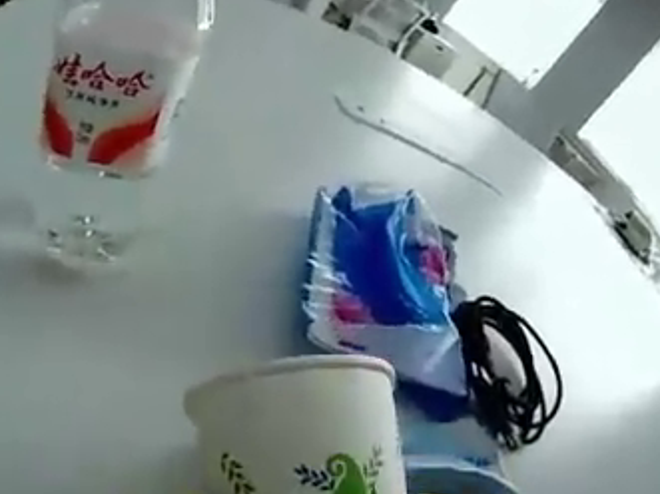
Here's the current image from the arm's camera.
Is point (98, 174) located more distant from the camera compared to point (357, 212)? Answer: no
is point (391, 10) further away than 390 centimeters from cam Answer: no
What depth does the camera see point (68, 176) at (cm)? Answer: 14 centimeters
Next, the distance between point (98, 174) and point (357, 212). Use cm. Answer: 17 centimeters
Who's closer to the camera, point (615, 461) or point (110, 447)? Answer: point (110, 447)
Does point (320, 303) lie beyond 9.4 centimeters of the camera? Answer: yes
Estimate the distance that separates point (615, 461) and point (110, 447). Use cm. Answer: 43 centimeters
